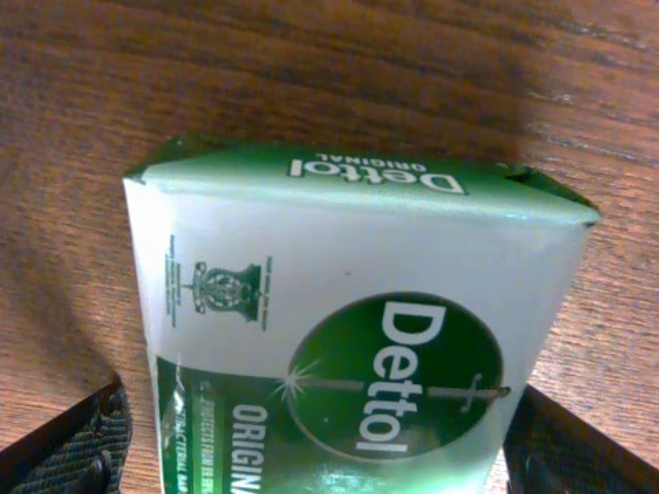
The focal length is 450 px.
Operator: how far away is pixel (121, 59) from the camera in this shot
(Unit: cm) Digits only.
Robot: 6.6
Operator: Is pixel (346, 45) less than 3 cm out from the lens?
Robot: no
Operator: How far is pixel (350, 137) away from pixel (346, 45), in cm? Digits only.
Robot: 1.4
